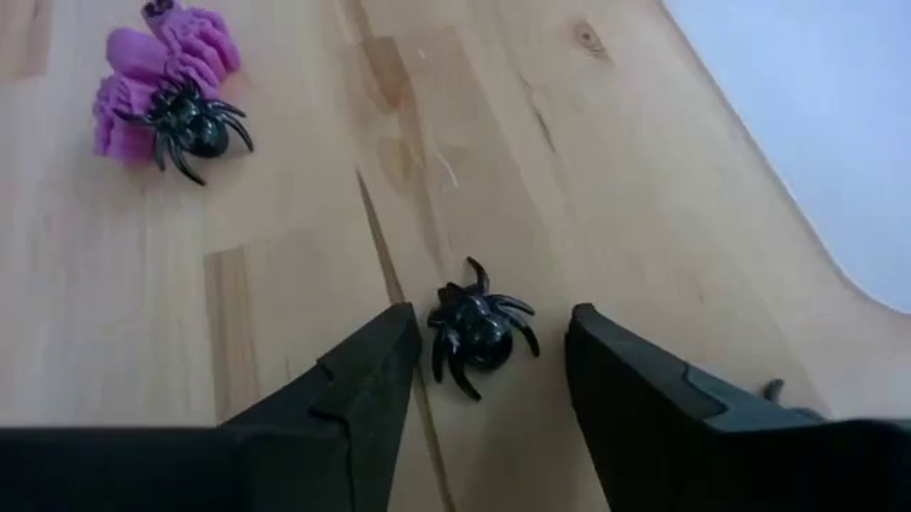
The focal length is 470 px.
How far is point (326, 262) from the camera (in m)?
0.118
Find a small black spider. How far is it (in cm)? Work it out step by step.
Position in the image: (481, 330)
Opposite edges: (437, 381), (510, 296)
Size in the image = sqrt((510 - 437)^2 + (381 - 296)^2) = 112 px
Real size ≈ 2.7 cm
Depth = focal length * real size / size in the image = 470 * 2.7 / 112 = 11.3 cm
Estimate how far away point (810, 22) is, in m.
0.152
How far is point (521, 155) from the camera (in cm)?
13.1
